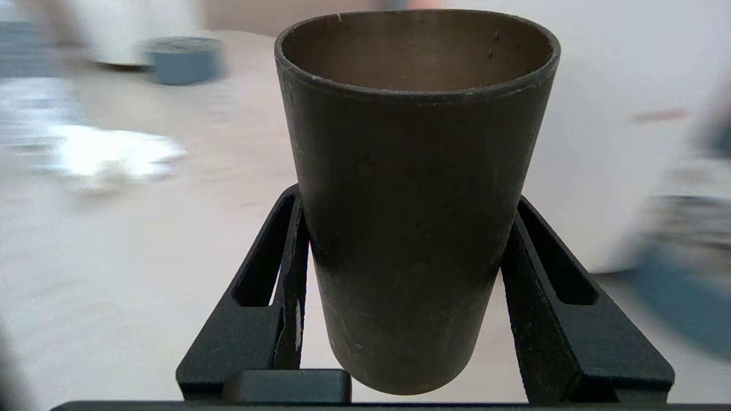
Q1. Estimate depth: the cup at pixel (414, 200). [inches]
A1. 2.8 inches

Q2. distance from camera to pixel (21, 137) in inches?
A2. 15.9 inches

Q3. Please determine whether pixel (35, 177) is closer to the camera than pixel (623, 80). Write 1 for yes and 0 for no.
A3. 0

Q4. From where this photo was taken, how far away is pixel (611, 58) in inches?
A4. 8.2 inches

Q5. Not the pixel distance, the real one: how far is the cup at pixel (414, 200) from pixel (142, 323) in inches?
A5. 10.6 inches

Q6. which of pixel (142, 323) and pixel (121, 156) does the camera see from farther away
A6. pixel (121, 156)

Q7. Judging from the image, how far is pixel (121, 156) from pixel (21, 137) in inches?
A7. 4.1 inches

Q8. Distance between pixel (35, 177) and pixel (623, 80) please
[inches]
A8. 22.4 inches

